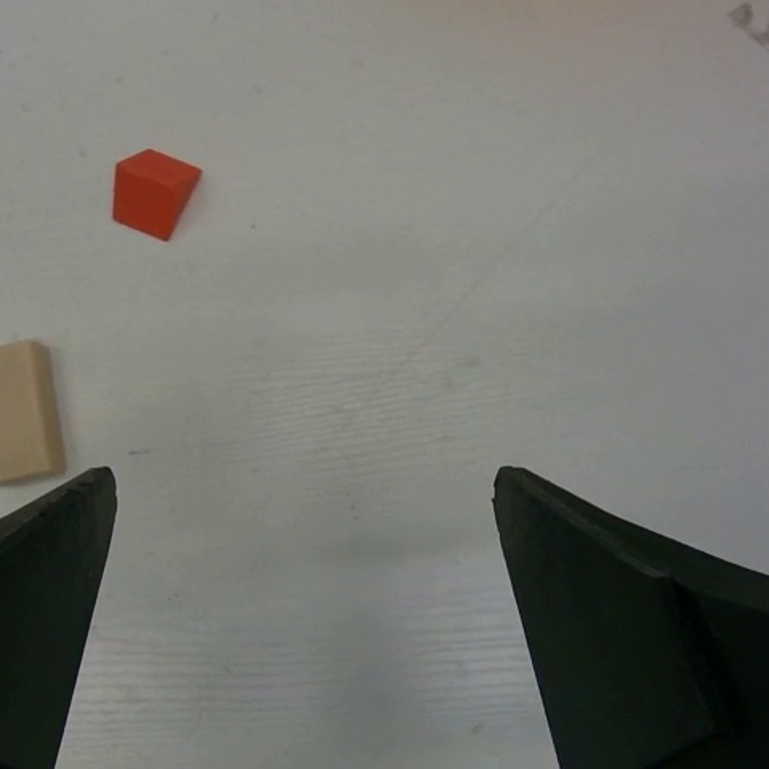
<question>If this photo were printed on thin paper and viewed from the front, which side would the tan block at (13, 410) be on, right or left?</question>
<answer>Left.</answer>
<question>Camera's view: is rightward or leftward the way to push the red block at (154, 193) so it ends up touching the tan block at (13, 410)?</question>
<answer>Leftward.</answer>
